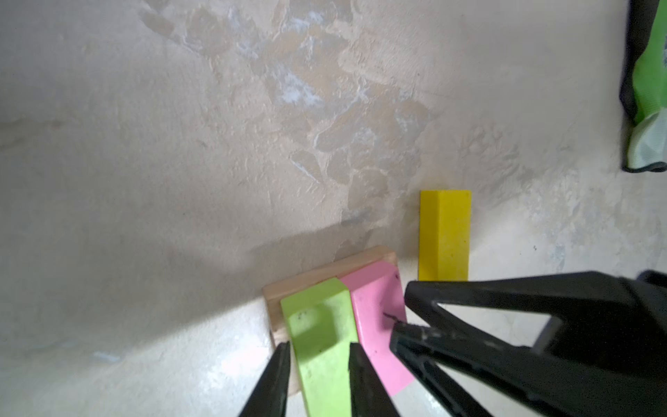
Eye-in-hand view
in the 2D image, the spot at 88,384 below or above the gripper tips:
below
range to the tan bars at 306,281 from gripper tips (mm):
27
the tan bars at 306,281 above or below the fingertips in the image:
above
